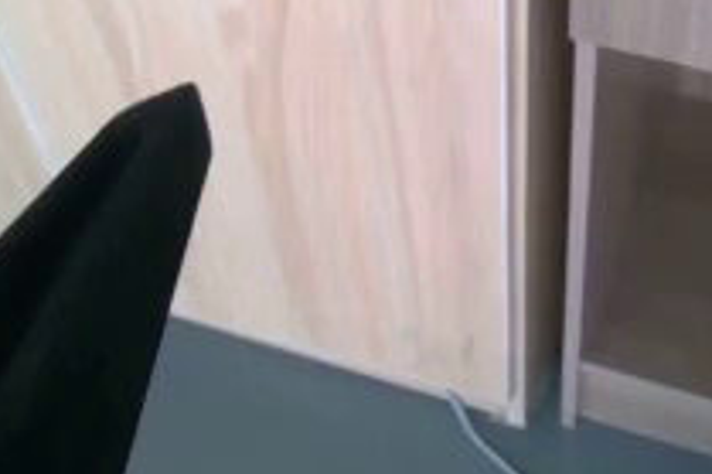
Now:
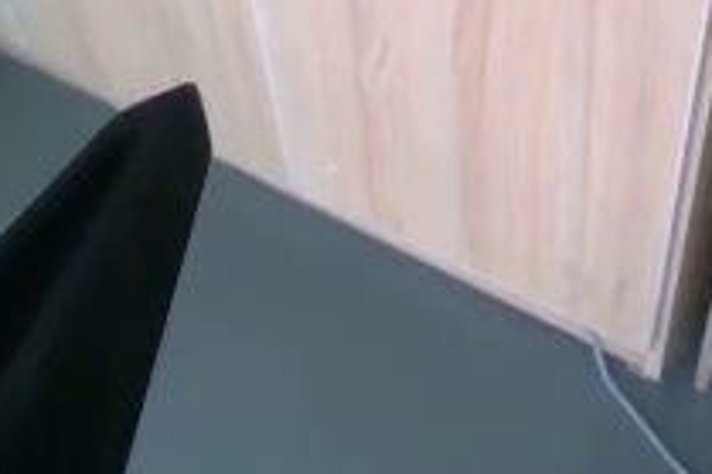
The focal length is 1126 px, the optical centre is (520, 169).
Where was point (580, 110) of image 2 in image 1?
[393, 179]
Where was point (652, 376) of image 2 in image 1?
[516, 423]
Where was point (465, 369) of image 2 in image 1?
[321, 452]
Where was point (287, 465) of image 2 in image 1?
out of view
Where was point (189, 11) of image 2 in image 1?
out of view
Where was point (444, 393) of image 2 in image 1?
out of view
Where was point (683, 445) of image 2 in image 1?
out of view
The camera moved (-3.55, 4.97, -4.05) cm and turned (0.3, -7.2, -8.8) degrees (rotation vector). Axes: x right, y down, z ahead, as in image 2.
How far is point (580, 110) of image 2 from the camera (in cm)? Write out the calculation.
Same point in image 1: (393, 179)
Lens distortion: small
With the camera's turn undone = (393, 179) rotated by (-0.3, 7.2, 8.8) degrees = (534, 176)
Disparity in y = 176 - 110 = 66 px
Pixels from centre = 176 - 169 = 7 px
Depth = (focal length · move down - pixels from centre · move ahead) / disparity = (1126 · 4.97 - 7 · (-4.05)) / 66 = (5596.22 - (-28.35)) / 66 = 5624.57 / 66 = 85.2 cm
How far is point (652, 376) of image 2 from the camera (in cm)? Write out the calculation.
Same point in image 1: (516, 423)
Lens distortion: small
With the camera's turn undone = (516, 423) rotated by (-0.3, 7.2, 8.8) degrees = (618, 438)
Disparity in y = 438 - 376 = 62 px
Pixels from centre = 438 - 169 = 269 px
Depth = (focal length · move down - pixels from centre · move ahead) / disparity = (1126 · 4.97 - 269 · (-4.05)) / 62 = (5596.22 - (-1089.45)) / 62 = 6685.67 / 62 = 107.8 cm
